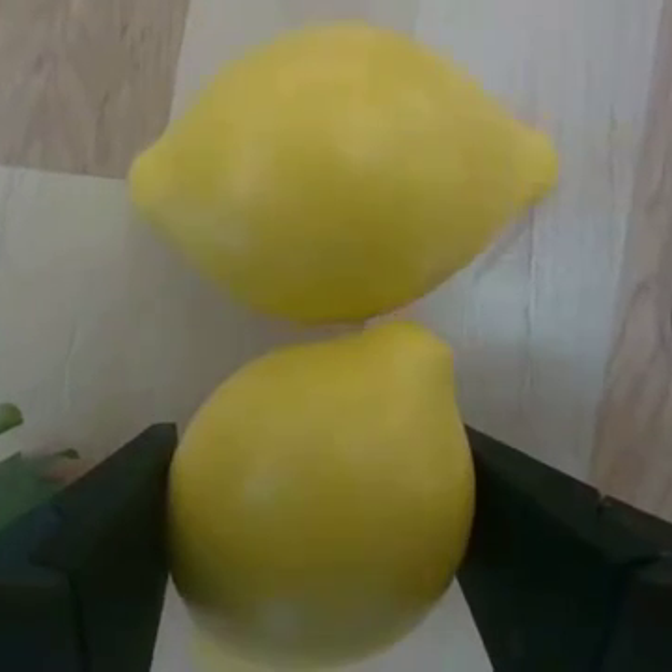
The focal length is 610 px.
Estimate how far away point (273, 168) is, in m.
0.08
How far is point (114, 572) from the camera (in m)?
0.07
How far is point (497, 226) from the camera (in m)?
0.09
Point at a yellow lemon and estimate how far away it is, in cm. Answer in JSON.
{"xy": [320, 490], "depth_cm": 7.3}
